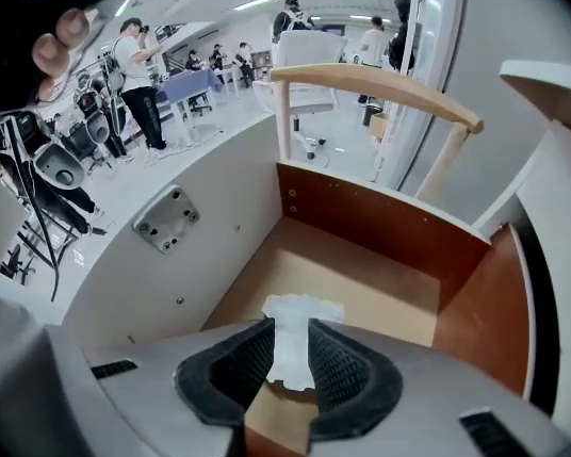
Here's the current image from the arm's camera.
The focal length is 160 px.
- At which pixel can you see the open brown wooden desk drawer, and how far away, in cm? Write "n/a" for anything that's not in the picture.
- column 375, row 277, 19.2 centimeters
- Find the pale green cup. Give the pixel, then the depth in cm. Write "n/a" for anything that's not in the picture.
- n/a
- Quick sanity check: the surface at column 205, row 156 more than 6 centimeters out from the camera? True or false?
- True.
